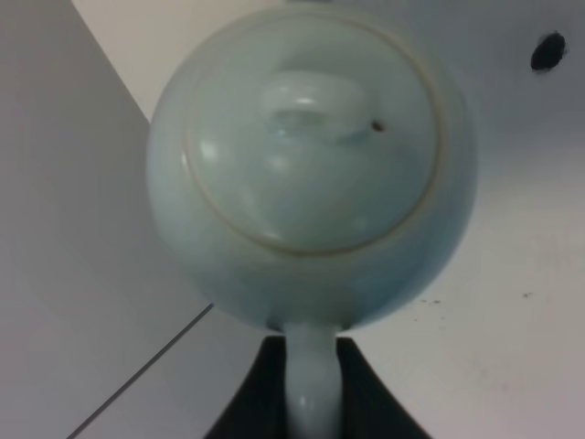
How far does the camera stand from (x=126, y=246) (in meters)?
0.430

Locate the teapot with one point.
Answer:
(311, 165)

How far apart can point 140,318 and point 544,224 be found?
12.47 inches

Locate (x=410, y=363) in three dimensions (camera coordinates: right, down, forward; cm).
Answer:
(6.7, 8.3, 31.9)

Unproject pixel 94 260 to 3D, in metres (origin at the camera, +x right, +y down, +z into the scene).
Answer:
(-0.149, 0.031, 0.419)

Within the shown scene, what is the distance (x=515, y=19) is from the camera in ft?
0.595

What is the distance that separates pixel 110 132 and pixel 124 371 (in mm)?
184

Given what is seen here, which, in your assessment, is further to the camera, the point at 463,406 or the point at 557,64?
the point at 463,406

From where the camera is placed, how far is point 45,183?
400mm

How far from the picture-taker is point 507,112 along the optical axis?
0.658 feet

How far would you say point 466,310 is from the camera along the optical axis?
269mm

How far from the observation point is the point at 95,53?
41.6 cm

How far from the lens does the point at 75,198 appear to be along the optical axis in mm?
410

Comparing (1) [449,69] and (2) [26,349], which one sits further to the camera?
(2) [26,349]

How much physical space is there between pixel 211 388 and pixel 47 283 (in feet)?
0.519

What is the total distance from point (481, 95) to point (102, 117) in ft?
0.996

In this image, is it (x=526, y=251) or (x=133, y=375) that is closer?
(x=526, y=251)

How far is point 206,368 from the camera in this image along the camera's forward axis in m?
0.467
